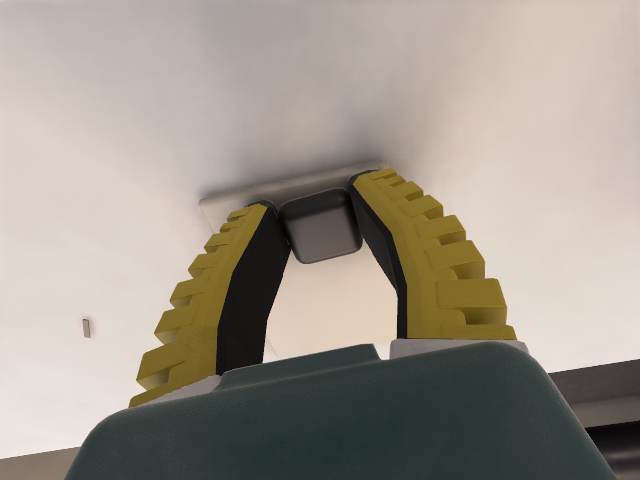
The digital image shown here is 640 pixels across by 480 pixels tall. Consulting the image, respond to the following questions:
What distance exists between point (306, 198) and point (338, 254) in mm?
31

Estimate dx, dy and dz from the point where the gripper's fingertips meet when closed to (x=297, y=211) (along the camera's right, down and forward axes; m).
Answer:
(-0.009, -0.003, -0.006)

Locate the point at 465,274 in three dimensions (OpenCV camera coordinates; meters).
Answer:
(0.036, 0.008, 0.076)

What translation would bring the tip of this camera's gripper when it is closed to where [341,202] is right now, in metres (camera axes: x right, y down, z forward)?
(0.010, -0.007, -0.009)

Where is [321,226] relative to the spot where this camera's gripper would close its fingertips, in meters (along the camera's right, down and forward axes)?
(0.002, 0.003, -0.003)

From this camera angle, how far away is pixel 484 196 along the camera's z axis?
151 millimetres

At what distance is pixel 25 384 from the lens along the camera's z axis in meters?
0.240

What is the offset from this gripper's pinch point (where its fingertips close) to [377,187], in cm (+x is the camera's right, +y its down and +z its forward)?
(2.3, -1.0, -2.3)

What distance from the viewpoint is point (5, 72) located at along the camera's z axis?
0.378 feet

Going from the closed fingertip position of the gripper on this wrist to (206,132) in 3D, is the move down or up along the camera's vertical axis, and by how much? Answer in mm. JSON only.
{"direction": "up", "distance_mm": 36}

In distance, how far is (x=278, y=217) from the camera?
0.455 feet

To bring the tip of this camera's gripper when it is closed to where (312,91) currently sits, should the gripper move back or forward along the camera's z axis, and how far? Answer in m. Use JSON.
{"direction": "back", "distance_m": 0.019}

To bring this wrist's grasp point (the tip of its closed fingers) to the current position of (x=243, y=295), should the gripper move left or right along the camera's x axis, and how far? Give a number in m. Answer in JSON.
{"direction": "left", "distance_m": 0.024}

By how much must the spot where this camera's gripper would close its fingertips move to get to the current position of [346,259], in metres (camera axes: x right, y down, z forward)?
(0.015, 0.020, 0.025)

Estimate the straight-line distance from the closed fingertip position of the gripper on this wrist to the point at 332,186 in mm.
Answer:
16

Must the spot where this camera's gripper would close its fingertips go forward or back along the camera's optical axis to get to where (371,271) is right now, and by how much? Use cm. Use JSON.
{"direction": "forward", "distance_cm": 3.1}

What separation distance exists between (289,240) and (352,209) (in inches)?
1.28

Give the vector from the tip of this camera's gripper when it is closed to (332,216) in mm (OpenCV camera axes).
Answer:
(6, -1, -6)

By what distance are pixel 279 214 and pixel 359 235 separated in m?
0.038

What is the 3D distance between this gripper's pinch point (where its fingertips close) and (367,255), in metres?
0.040
